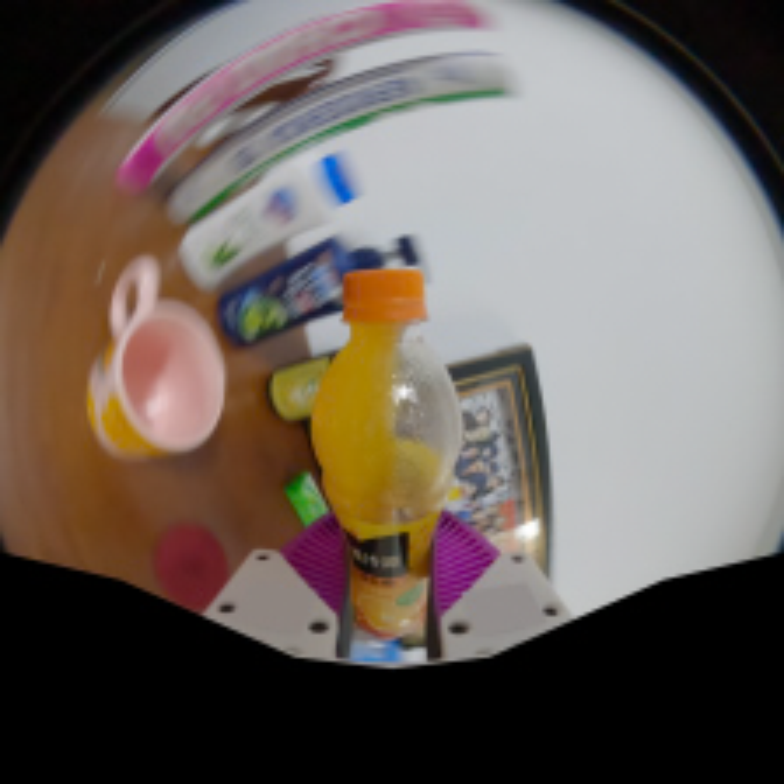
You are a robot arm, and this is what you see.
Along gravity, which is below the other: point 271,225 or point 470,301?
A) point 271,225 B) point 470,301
A
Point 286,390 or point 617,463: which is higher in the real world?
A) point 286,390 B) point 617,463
B
